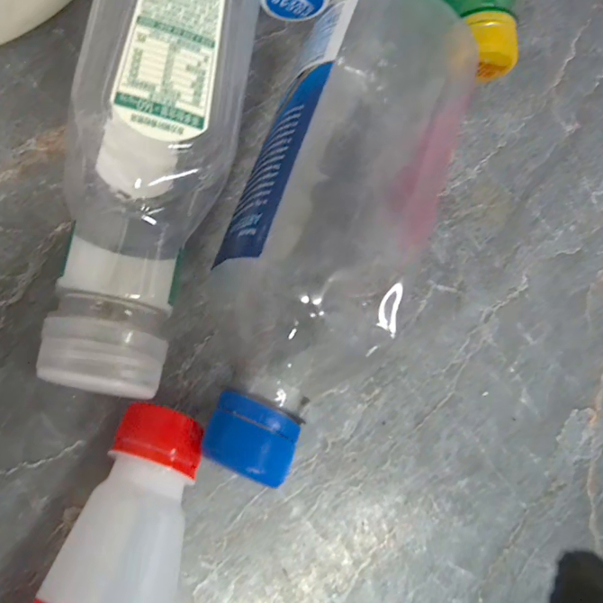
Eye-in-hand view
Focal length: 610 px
Is a gripper opening of 6 centimetres wide enough to fit around the blue cap at <250, 431>? Return a boolean.
true
Relative to the blue cap at <250, 431>, how far left/right, up/down and forward/back is the green-white label at <166, 71>, using the camera's directions?
2.7 centimetres left; 10.8 centimetres up; 0.4 centimetres forward
